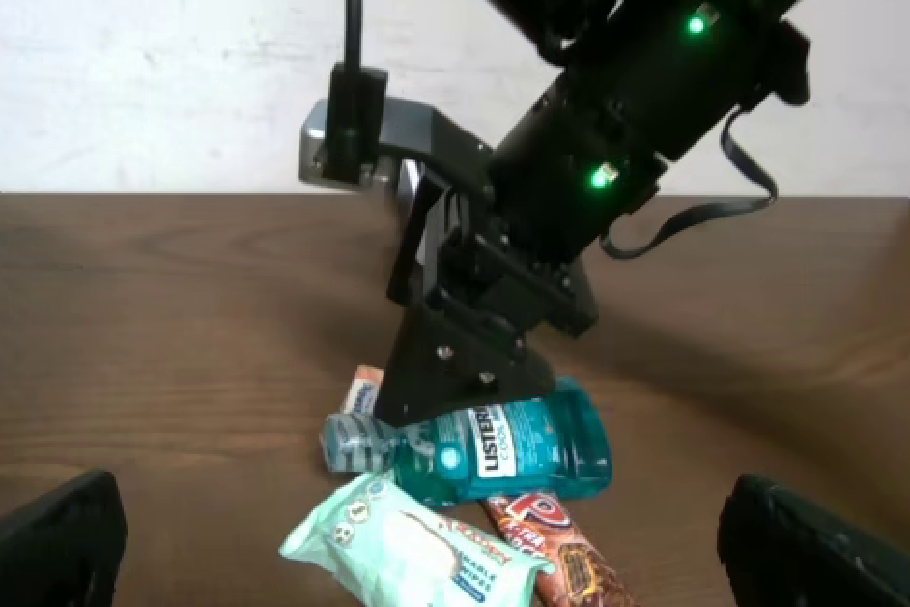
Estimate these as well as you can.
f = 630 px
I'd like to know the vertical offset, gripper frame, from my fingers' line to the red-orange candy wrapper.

Down 0.220 m.

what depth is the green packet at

0.309 m.

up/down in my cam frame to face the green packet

Down.

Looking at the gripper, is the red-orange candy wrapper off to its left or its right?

Right.

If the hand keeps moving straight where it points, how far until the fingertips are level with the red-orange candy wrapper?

0.149 m.

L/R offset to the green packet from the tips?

Right 0.008 m.

